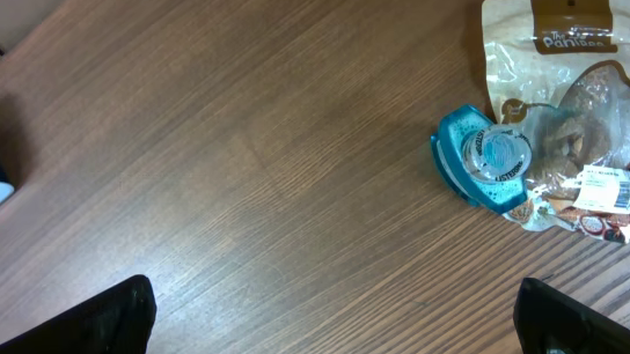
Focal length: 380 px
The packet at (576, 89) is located 33.1 centimeters from the end effector's fingertips.
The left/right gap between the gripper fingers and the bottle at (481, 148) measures 7.9 centimeters to the right.
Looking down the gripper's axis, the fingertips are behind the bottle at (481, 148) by 11.7 centimeters.
